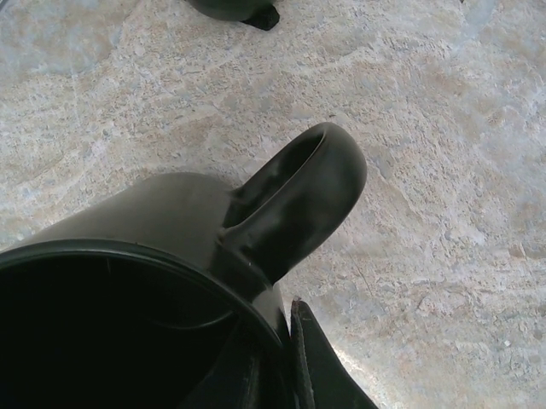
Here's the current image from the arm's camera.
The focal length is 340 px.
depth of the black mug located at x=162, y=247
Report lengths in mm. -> 66
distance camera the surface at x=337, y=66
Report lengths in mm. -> 161
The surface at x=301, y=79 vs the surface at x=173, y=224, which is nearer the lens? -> surface at x=173, y=224
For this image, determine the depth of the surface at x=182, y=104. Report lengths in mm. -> 161
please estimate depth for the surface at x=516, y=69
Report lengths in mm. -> 163
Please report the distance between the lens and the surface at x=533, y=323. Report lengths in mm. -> 172
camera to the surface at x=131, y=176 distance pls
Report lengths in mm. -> 162
